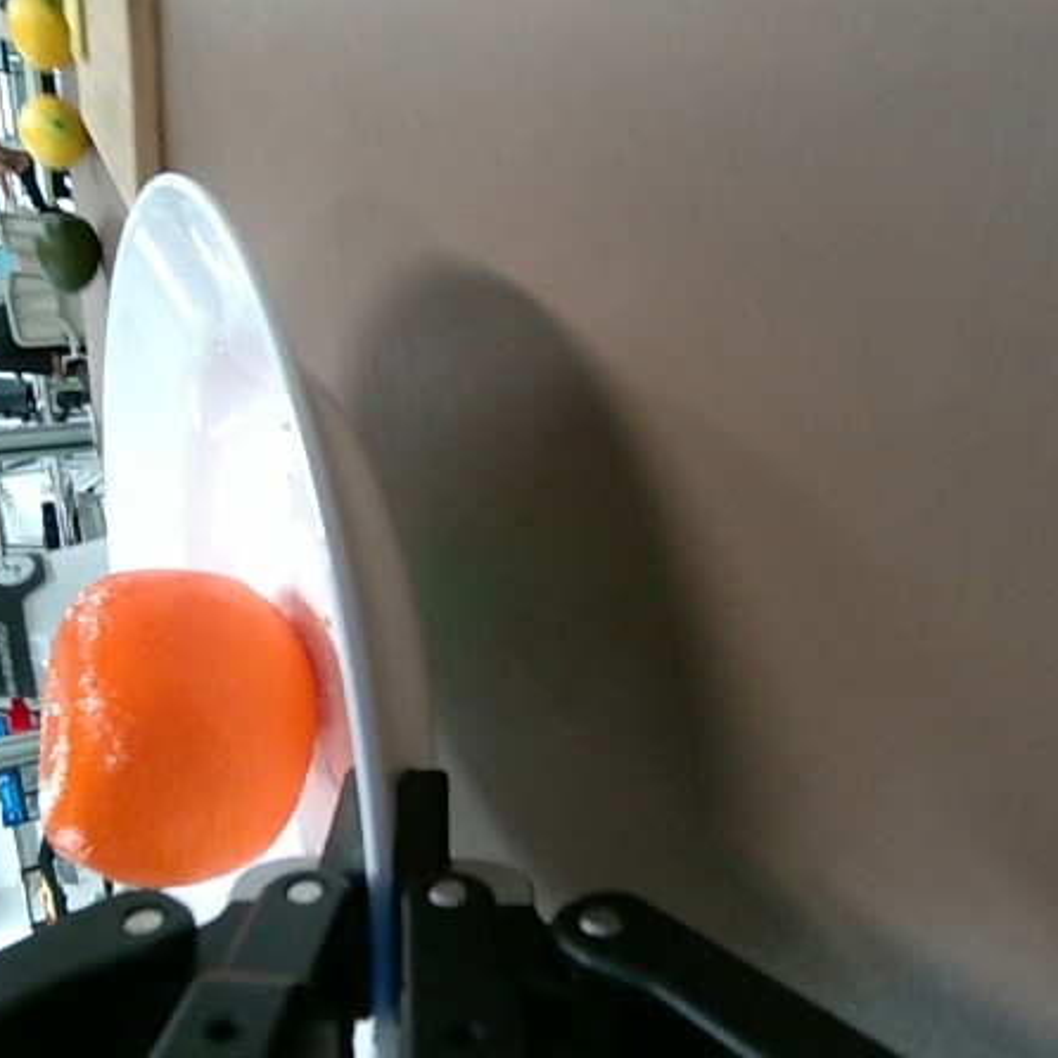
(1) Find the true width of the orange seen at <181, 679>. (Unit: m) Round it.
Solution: My estimate is 0.06 m.
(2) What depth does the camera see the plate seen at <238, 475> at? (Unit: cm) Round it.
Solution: Around 26 cm.
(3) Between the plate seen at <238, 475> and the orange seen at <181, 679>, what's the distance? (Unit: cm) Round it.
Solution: My estimate is 7 cm.
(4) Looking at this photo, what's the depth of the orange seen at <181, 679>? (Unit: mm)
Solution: Approximately 210 mm.
